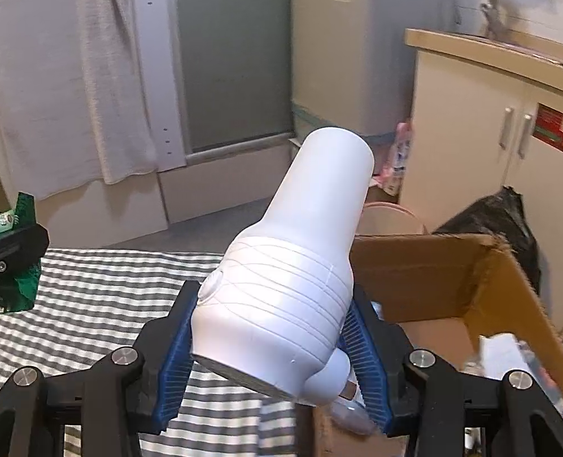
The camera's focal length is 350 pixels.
Pixel <214, 184> vs the white cabinet at <528, 155>: is the first one farther from the camera?
=> Yes
Not the pixel distance, the real one: how far is the white hair dryer at <297, 268> from the packet at <22, 289>? Give it in centimeters. A rough figure will do.
=> 14 cm
Distance of the white hair dryer at <297, 268> from the lens? Give it in centimeters. A rough figure will do.
=> 9 cm
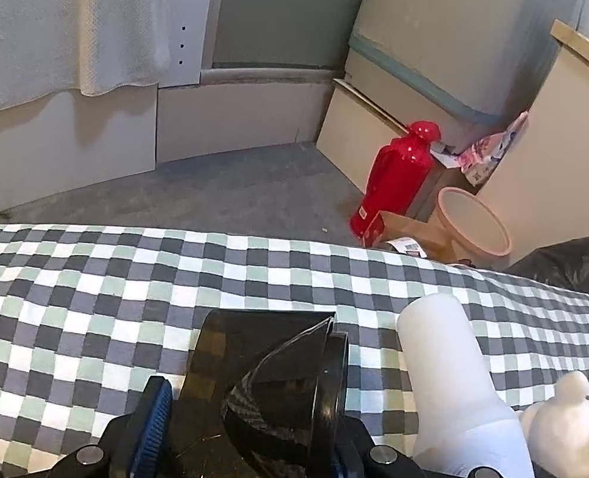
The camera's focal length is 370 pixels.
Pixel <370, 116> vs the red thermos at <402, 173>: is the first one farther from the camera?
=> Yes
Not the pixel distance, the real one: how far is the red thermos at <402, 173> from the pink basin at <473, 226>? Give it in centimeters. A rough figure will do.
=> 25 cm
Distance of pixel <417, 201> from the lens? Give it in centimeters. A rough figure will do.
=> 95 cm
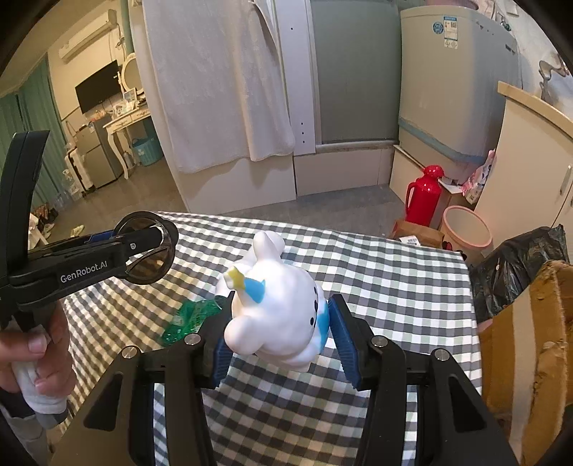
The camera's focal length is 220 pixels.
Pixel <274, 407> vs pixel <375, 342>: is the first one farther from the camera?
=> Yes
Not the pixel distance, the real one: how far is pixel <439, 124> from the white cartoon figurine at <278, 308>? Give it in centimeters. A rough figure will do.
=> 98 cm
Distance of the white cartoon figurine at <278, 308> from the lens? Give it in centimeters. A rough figure will do.
=> 8 cm
